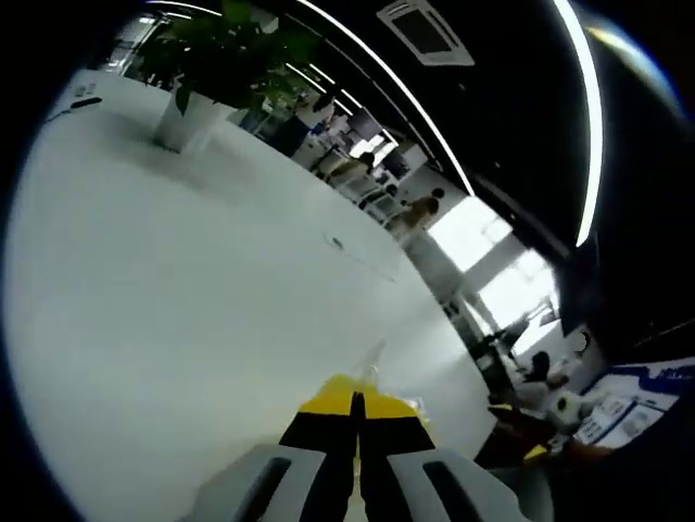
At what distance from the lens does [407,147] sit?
17.645 feet

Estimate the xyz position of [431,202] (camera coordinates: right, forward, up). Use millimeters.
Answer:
(1084, 3182, 1202)

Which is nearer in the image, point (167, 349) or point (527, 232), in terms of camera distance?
point (167, 349)

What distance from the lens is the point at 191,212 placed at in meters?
0.247

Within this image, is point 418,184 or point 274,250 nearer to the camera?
point 274,250

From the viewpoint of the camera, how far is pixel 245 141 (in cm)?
60.5

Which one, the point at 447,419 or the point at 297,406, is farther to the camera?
the point at 447,419

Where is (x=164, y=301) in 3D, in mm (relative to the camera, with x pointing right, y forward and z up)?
(-179, 155, -17)

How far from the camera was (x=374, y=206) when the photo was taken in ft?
10.557

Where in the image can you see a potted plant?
(207, 66)

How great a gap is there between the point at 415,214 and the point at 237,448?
11.417ft

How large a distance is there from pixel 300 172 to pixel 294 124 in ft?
6.093

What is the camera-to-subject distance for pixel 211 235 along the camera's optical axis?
257 millimetres

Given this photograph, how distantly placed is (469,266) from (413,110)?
3750mm

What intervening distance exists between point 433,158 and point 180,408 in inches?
263.05

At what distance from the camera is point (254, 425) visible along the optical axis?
0.152 metres

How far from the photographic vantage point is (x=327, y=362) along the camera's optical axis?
10.89 inches

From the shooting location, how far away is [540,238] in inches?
139.93
